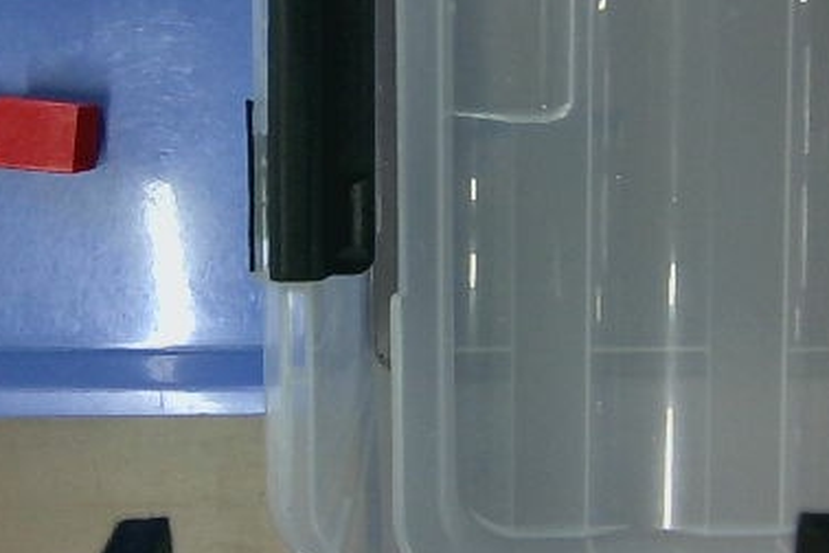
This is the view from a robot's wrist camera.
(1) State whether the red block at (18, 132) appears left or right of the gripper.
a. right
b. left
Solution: b
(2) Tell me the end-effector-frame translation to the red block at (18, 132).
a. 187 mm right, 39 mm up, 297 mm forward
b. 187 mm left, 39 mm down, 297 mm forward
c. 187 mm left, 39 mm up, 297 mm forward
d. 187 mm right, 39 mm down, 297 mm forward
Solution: c
